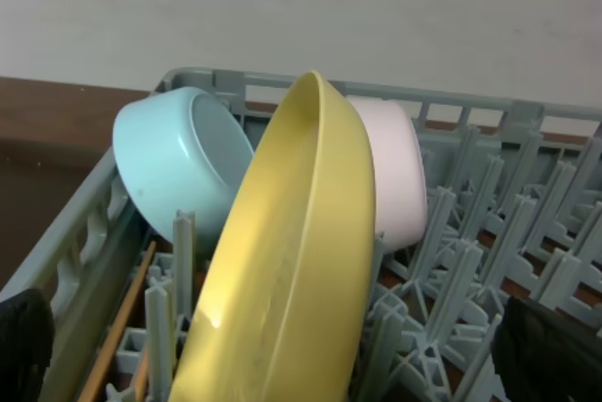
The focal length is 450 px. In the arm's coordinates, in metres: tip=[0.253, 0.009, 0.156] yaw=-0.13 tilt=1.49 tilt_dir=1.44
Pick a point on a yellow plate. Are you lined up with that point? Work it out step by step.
Yellow plate: at (284, 383)
Spot straight below the gripper: (269, 333)
Offset right in the image ≈ 0.003 m
Offset up in the image ≈ -0.012 m
Image right, in the arm's axes = (cos(yaw), sin(yaw)) = (cos(-0.13), sin(-0.13)) = (0.992, -0.130)
Image up, in the arm's axes = (-sin(yaw), cos(yaw)) = (0.130, 0.992)
Move = offset right × image right + offset up × image up = 0.003 × (0.992, -0.130) + (-0.012) × (0.130, 0.992) = (0.001, -0.012) m
Target = tip + move = (0.253, 0.009) + (0.001, -0.012) = (0.254, -0.003) m
Distance to move = √(0.001² + (-0.012)²) = 0.012 m
Lined up (within 0.02 m)? 0.012 < 0.02, so yes
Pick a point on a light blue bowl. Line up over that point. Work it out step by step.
Light blue bowl: at (183, 150)
Spot straight below the gripper: (269, 333)
Offset right in the image ≈ -0.053 m
Offset up in the image ≈ 0.179 m
Image right, in the arm's axes = (cos(yaw), sin(yaw)) = (cos(-0.13), sin(-0.13)) = (0.992, -0.130)
Image up, in the arm's axes = (-sin(yaw), cos(yaw)) = (0.130, 0.992)
Move = offset right × image right + offset up × image up = -0.053 × (0.992, -0.130) + 0.179 × (0.130, 0.992) = (-0.029, 0.184) m
Target = tip + move = (0.253, 0.009) + (-0.029, 0.184) = (0.224, 0.193) m
Distance to move = √((-0.029)² + 0.184²) = 0.186 m
Already lined up (within 0.02 m)? 0.186 ≥ 0.02, so no
